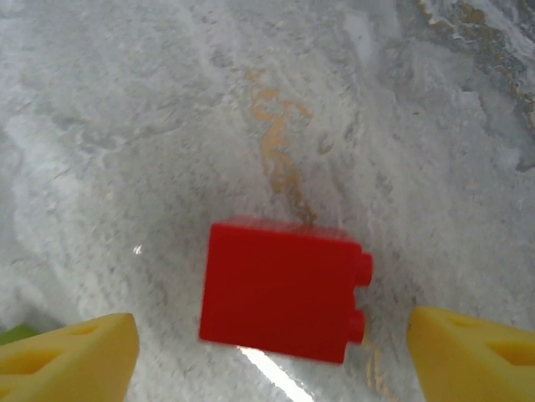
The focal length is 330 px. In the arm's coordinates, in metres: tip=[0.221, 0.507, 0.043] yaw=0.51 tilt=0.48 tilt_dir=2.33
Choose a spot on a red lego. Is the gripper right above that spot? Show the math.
Red lego: at (284, 289)
Going straight down, the gripper lands at: (272, 325)
Error right in the picture ≈ 0.005 m
Error up in the picture ≈ 0.013 m
Picture right, in the arm's axes = (cos(yaw), sin(yaw)) = (cos(0.51), sin(0.51)) = (0.873, 0.488)
Picture up, in the arm's axes = (-sin(yaw), cos(yaw)) = (-0.488, 0.873)
Move = error right * picture right + error up * picture up = 0.005 * (0.873, 0.488) + 0.013 * (-0.488, 0.873) = (-0.002, 0.014) m
Goal = tip + move = (0.221, 0.507) + (-0.002, 0.014) = (0.219, 0.521) m
Length of the move = sqrt((-0.002)^2 + 0.014^2) = 0.014 m
Lined up (within 0.02 m)? 0.014 < 0.02, so yes
